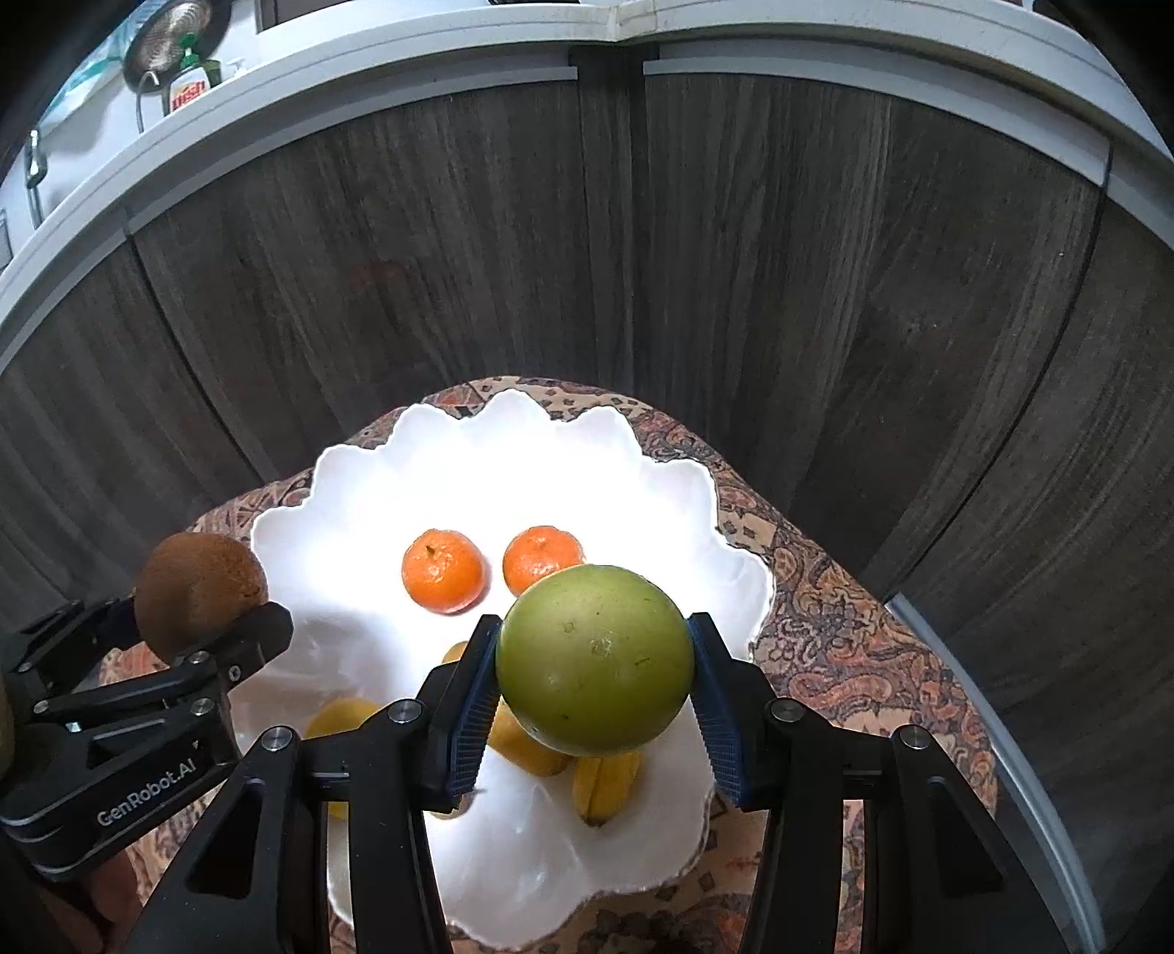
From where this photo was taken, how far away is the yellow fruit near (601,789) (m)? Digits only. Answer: 0.159
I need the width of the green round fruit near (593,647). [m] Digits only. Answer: 0.044
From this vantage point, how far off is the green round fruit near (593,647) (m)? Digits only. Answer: 0.087
